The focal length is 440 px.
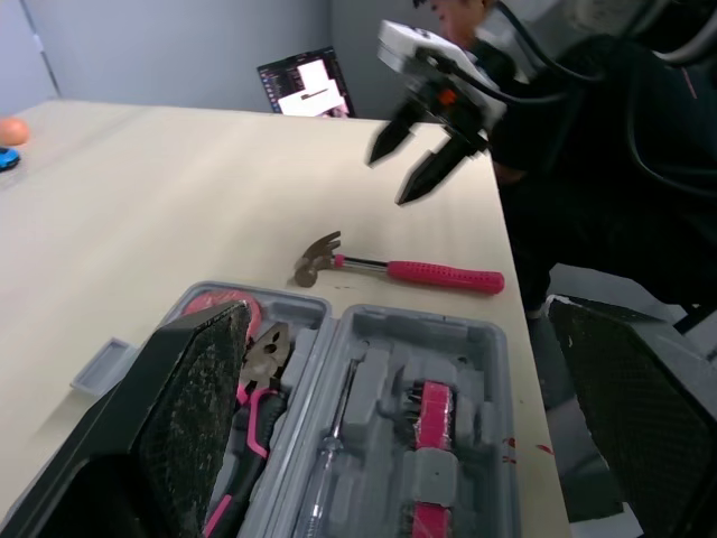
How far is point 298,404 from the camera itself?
25.0 centimetres

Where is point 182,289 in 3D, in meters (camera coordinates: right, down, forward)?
(-0.146, 0.016, 0.357)

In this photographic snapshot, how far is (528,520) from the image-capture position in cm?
21.9

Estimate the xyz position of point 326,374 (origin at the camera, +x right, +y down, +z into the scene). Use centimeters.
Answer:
(-2.2, 6.4, 26.9)

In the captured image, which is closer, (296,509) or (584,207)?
(296,509)

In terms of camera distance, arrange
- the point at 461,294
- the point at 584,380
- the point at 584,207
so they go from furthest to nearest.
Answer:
the point at 584,207 → the point at 461,294 → the point at 584,380

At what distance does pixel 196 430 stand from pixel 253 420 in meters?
0.183

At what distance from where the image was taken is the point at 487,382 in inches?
10.59

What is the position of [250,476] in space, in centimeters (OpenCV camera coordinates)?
(-5.6, 10.4, 22.1)

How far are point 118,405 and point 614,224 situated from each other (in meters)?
0.930

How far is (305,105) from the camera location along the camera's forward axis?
97.5 cm

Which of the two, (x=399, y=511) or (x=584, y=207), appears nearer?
(x=399, y=511)

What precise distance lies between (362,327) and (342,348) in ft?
0.083

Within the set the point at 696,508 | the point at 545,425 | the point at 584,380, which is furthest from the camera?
the point at 545,425

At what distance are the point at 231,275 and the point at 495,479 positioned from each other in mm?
256

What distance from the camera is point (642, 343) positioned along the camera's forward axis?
0.231 ft

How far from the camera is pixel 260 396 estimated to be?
0.256 m

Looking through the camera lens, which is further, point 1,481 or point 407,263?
point 407,263

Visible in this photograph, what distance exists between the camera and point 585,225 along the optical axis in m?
0.848

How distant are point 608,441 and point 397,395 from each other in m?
0.192

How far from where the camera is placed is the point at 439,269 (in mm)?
369

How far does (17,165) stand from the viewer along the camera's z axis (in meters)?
0.567

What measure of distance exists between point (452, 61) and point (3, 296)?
391 mm
